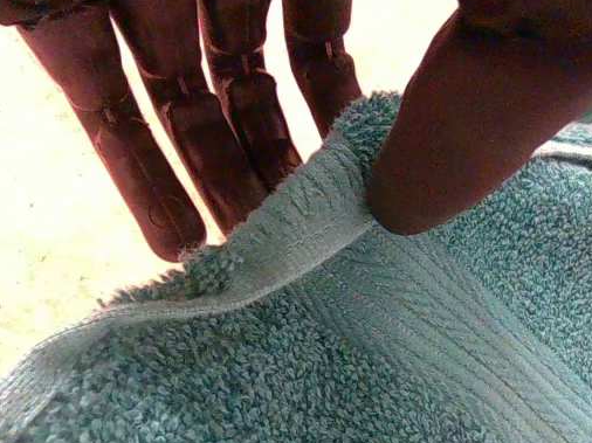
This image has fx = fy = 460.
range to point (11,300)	54.5 centimetres
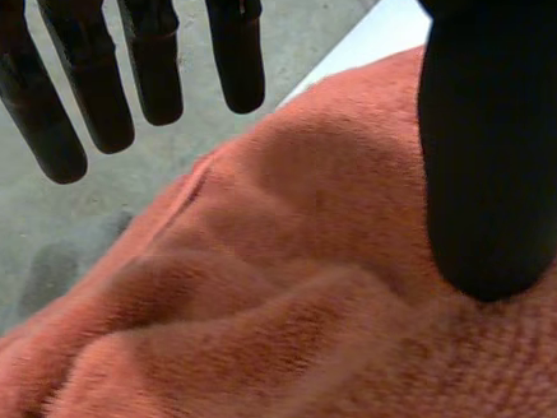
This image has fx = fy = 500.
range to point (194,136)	49.9 centimetres
